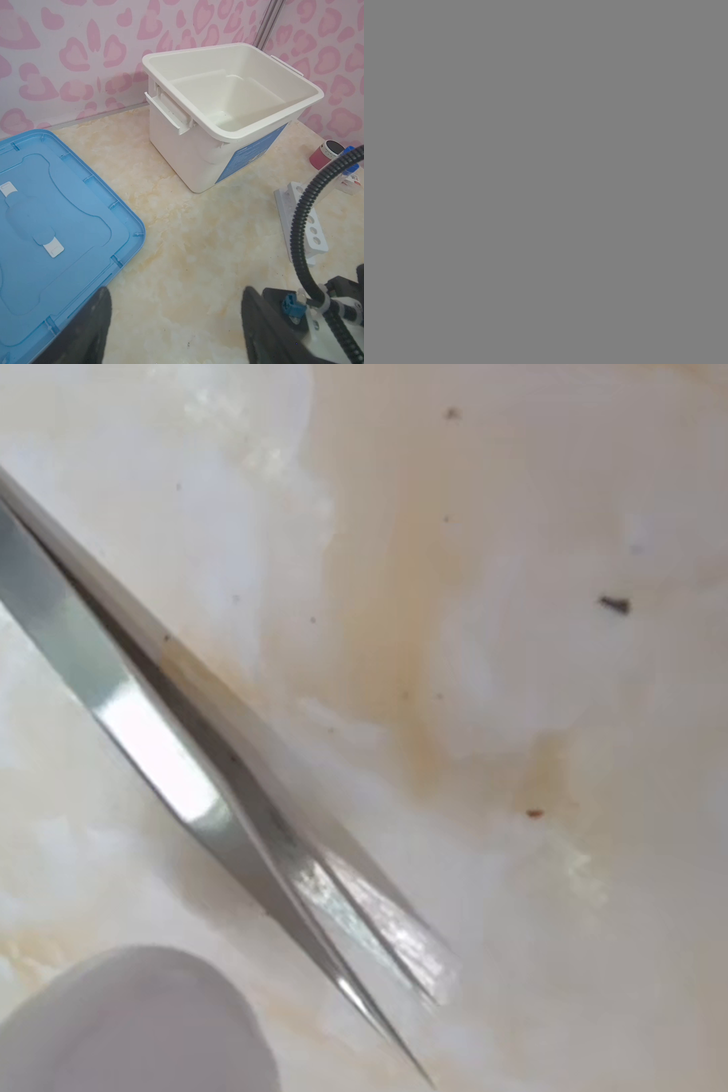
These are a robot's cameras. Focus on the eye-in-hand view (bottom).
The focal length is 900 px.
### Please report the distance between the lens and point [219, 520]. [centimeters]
12.6 cm.

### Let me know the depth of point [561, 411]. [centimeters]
12.0 cm.

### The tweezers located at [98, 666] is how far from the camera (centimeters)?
12.7 cm.

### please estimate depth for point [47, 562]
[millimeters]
124 mm.

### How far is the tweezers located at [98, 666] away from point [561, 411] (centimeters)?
7.1 cm.

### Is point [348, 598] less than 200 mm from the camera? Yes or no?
Yes.

